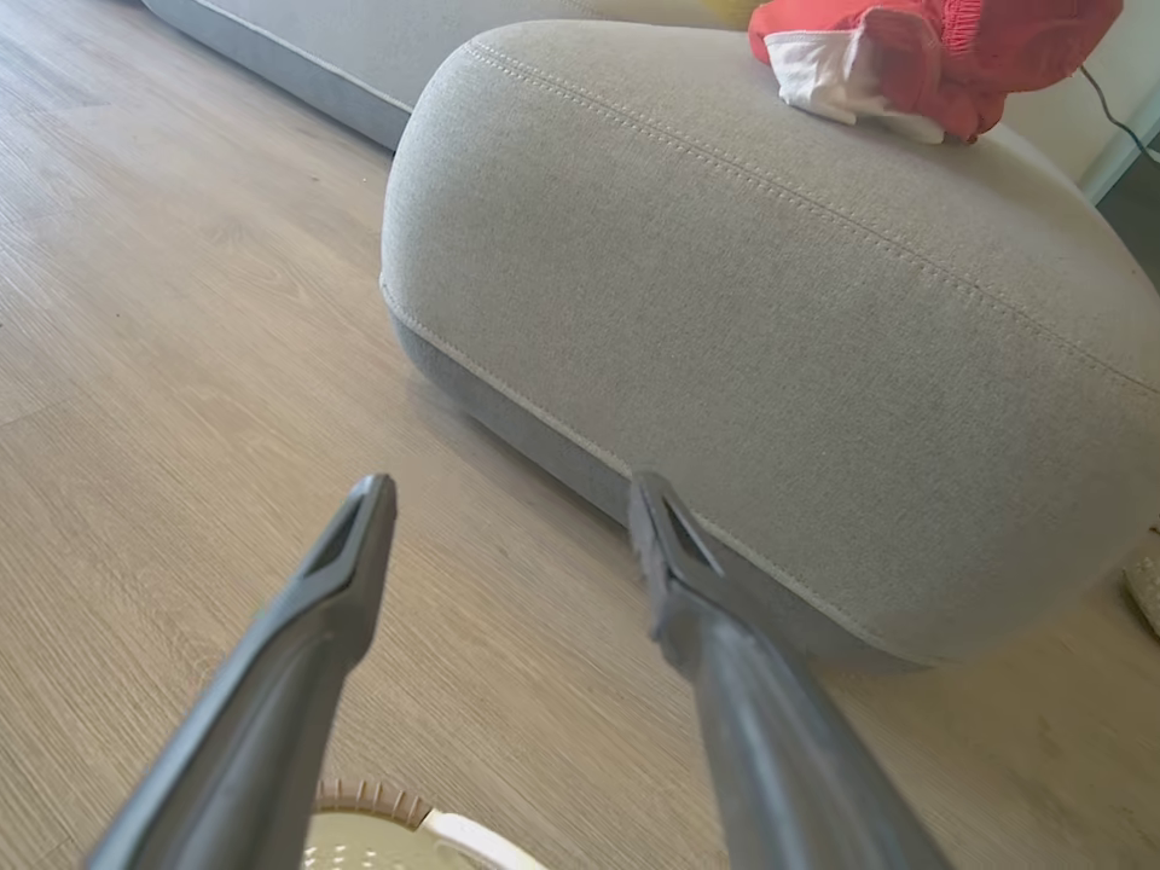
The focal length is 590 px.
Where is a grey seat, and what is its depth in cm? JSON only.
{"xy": [789, 303], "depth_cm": 34.1}
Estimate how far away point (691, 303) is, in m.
0.368
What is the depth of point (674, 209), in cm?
35.7
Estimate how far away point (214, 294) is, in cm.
64.8
